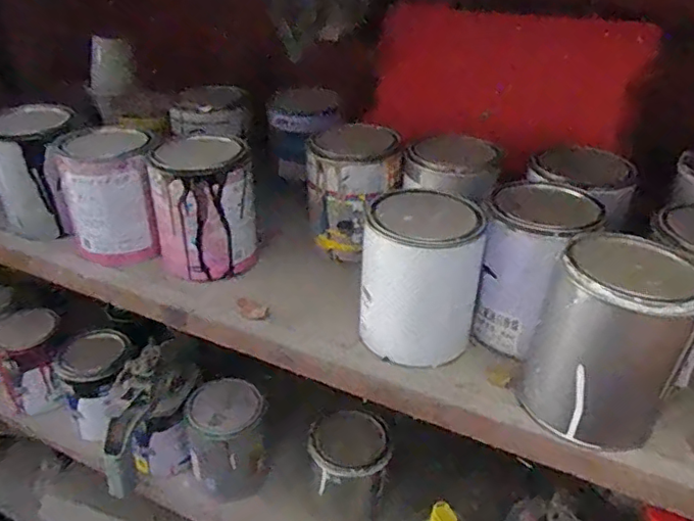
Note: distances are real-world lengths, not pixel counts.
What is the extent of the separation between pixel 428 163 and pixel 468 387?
23.1cm

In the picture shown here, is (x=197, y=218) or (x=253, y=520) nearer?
(x=197, y=218)

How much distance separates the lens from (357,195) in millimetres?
620

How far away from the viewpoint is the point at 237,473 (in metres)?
0.802

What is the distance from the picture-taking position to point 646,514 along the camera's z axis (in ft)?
1.833

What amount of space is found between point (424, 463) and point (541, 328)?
0.381m

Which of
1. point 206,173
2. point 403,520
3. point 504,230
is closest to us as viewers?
point 504,230

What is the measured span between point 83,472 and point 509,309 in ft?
3.165

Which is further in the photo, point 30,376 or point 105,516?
point 105,516

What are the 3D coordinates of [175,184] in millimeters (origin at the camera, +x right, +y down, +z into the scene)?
(-172, -76, 572)

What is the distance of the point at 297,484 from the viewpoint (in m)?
0.797

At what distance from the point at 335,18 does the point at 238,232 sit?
1.254 ft

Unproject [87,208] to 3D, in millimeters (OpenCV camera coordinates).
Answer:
(-282, -56, 621)

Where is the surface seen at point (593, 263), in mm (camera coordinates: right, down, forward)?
(180, 2, 417)

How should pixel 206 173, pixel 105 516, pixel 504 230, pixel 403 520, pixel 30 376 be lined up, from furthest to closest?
pixel 105 516 > pixel 30 376 > pixel 403 520 > pixel 206 173 > pixel 504 230

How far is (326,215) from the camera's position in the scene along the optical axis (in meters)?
0.645

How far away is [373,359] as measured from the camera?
1.710ft

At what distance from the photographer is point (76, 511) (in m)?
1.051

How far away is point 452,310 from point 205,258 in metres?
0.266

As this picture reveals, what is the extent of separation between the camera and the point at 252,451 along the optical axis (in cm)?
80.3

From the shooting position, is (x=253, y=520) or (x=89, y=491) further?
(x=89, y=491)

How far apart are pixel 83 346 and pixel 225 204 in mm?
454

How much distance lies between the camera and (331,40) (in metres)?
0.842
